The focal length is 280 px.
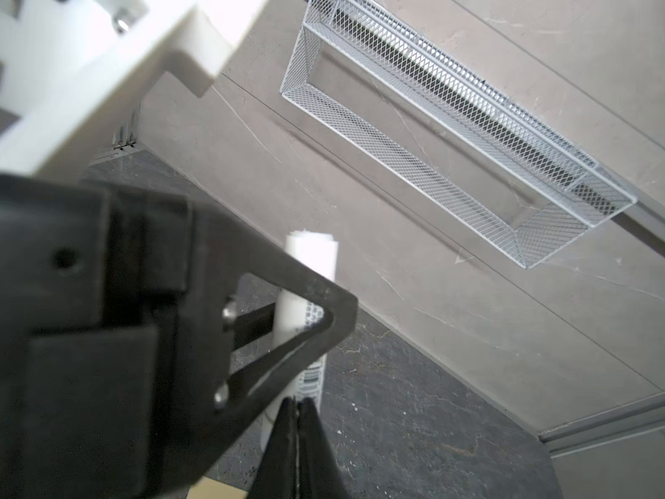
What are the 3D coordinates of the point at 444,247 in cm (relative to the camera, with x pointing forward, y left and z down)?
(57.4, -21.2, -0.4)

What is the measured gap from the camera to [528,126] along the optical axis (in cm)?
43.4

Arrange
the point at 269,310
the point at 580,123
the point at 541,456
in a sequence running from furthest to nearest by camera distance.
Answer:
the point at 541,456
the point at 580,123
the point at 269,310

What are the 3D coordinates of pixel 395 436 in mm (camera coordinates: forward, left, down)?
(477, -99, 288)

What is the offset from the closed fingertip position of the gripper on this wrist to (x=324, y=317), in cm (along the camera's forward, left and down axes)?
(1.9, -0.9, -2.5)

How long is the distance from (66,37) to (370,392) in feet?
1.79

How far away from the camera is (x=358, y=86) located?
0.48m

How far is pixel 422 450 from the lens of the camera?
489 millimetres

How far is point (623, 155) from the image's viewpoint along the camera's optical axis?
44.9 cm

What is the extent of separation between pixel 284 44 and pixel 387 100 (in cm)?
20.0

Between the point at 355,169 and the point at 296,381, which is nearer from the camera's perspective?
the point at 296,381

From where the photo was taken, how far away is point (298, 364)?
0.10m

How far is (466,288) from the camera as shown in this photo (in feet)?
1.98

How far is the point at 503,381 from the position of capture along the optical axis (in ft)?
2.24

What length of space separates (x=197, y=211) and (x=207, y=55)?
4.7 cm

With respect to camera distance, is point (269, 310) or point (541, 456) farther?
point (541, 456)

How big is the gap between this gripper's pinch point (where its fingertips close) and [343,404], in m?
0.41

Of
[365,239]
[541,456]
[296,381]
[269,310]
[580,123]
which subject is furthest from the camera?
[541,456]

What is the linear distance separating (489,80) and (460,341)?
48.3 cm

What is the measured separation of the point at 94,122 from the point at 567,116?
0.56 meters

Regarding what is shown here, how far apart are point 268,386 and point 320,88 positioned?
0.51m

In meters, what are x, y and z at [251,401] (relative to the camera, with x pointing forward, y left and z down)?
(0.080, 0.024, 0.042)

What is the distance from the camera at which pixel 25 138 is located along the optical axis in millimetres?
46

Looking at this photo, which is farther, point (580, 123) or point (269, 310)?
point (580, 123)

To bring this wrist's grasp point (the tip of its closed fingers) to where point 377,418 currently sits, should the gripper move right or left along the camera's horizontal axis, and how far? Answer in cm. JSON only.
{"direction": "right", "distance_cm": 8.4}

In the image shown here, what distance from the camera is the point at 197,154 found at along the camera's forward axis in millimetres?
607

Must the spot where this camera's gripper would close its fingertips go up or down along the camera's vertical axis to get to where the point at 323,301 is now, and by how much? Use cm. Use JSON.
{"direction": "up", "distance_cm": 3.3}
